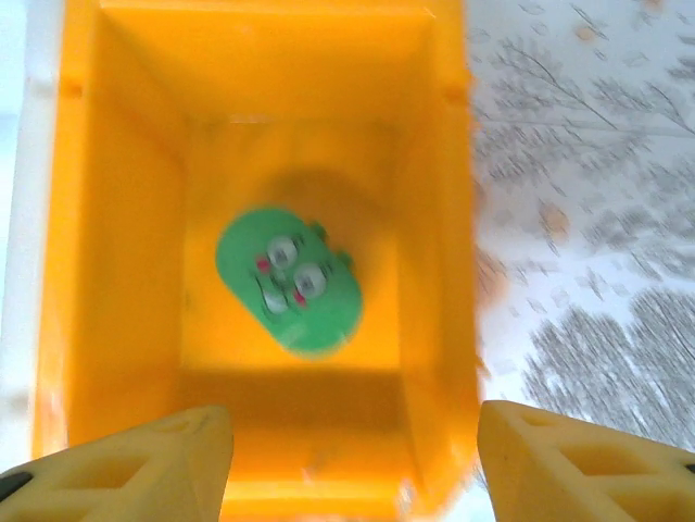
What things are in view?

Orange bin, green smiley-faced object, patterned surface, gripper fingers

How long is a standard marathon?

About 42.2 kilometres

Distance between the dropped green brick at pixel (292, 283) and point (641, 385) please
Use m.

Around 0.169 m.

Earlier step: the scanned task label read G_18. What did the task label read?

The task label read G_18.

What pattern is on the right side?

It has grey branches and leafy shapes on a white background.

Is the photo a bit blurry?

Yes, the photo is a bit blurry.

